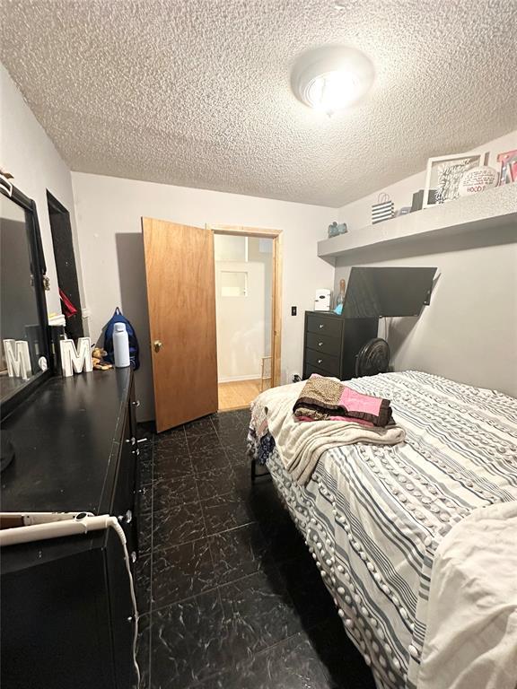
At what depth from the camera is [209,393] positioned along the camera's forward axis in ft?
10.1

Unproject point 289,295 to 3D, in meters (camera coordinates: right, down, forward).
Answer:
(0.39, -0.62, 3.39)

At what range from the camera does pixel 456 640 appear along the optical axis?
62 cm

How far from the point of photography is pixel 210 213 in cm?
289

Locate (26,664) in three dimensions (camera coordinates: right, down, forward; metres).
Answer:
(-0.49, 0.67, 0.56)

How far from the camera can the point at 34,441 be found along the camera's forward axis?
95 centimetres

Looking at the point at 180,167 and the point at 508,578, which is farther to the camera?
the point at 180,167

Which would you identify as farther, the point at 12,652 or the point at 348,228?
the point at 348,228

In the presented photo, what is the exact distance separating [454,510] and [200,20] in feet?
6.48

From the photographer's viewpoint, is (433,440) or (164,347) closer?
(433,440)

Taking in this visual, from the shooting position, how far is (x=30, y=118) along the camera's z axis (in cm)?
154

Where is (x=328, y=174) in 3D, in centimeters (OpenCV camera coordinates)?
(64, -154, 241)

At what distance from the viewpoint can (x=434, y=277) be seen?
228 cm

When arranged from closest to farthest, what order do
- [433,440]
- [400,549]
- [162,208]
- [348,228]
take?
[400,549], [433,440], [162,208], [348,228]

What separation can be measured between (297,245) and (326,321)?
1068 millimetres

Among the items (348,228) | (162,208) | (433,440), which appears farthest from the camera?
(348,228)

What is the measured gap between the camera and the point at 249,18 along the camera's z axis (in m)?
1.01

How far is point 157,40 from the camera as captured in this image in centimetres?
112

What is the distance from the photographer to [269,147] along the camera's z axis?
1.96m

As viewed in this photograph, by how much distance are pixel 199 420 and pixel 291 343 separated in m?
1.49

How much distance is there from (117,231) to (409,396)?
2.91 meters

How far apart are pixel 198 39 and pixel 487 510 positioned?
2.05 metres

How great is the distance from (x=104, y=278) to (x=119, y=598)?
2.61 metres
